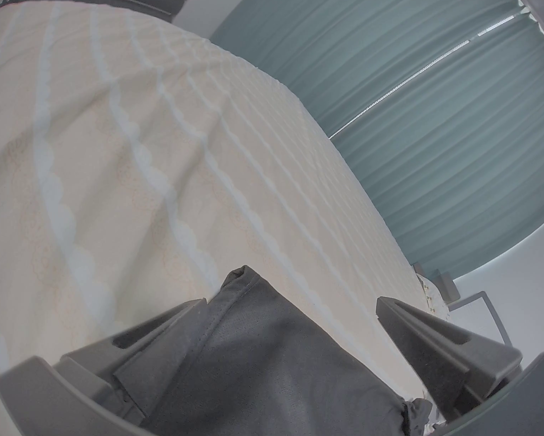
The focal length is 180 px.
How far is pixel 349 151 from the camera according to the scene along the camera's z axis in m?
1.261

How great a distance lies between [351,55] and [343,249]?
143.6cm

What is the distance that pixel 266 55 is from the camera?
4.066ft

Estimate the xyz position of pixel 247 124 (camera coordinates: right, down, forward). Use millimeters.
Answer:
(-46, -166, 309)

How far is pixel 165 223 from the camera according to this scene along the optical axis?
0.422 ft

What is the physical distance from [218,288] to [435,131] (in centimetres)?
154.6

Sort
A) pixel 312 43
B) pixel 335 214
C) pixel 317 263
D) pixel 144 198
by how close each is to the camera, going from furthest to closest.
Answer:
pixel 312 43 → pixel 335 214 → pixel 317 263 → pixel 144 198

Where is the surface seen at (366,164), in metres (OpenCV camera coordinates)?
(0.700, -0.398, 1.239)

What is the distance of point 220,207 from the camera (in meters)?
0.179

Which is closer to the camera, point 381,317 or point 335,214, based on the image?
point 381,317

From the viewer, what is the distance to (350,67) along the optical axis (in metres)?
1.009

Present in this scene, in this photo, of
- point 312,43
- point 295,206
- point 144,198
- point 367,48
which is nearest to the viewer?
point 144,198

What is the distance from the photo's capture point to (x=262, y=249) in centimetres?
19.1

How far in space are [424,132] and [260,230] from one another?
1.439m

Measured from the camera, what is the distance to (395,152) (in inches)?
43.61

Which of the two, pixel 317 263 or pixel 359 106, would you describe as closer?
pixel 317 263

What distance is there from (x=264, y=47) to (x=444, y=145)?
1.625 metres

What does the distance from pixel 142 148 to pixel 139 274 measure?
4.20 inches

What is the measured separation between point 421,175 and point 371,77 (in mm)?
802

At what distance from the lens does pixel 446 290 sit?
113.3 centimetres

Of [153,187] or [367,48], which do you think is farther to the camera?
[367,48]

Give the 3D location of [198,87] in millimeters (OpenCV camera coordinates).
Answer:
(-126, -213, 256)

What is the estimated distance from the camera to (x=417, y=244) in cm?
128.2
